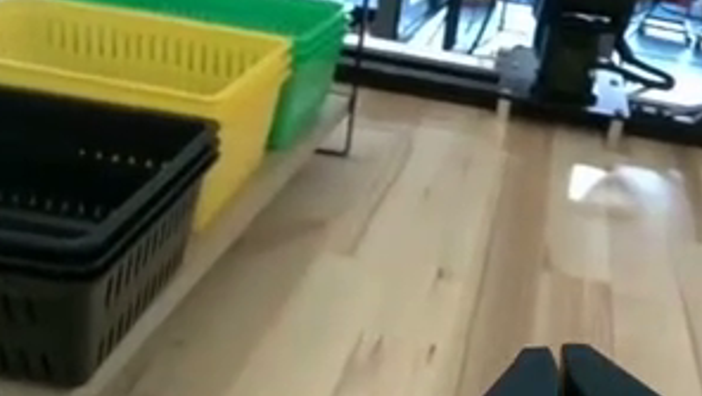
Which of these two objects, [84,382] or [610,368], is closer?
[610,368]

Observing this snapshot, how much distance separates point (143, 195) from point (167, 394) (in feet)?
0.390

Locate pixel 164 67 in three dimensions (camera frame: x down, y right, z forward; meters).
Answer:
(-0.071, -0.100, 0.452)

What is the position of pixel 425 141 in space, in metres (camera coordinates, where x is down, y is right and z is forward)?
(-0.047, 0.064, 0.646)

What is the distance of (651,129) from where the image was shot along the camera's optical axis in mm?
706

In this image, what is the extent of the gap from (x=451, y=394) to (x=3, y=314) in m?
0.191

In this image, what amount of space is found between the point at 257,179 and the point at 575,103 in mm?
391

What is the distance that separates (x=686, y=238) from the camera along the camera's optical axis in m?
0.519

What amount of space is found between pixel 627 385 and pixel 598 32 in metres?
0.660

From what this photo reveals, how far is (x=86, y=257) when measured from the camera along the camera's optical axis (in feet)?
0.773

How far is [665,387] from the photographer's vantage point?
36.3 centimetres

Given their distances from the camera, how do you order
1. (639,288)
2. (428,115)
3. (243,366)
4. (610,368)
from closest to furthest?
(610,368) → (243,366) → (639,288) → (428,115)

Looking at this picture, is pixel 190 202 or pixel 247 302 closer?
pixel 190 202

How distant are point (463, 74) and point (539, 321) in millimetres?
422

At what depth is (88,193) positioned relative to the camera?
0.345 m

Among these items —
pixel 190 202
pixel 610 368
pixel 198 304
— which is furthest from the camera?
pixel 198 304

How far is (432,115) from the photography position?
2.314 feet

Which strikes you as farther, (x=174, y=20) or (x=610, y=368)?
(x=174, y=20)

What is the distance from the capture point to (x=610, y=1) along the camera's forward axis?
0.671 m

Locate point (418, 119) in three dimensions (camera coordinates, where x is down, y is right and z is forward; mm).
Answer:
(-69, 62, 688)

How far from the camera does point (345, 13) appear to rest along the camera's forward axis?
1.709ft

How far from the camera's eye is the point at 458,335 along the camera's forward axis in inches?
15.54

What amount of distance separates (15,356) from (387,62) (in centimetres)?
59.4
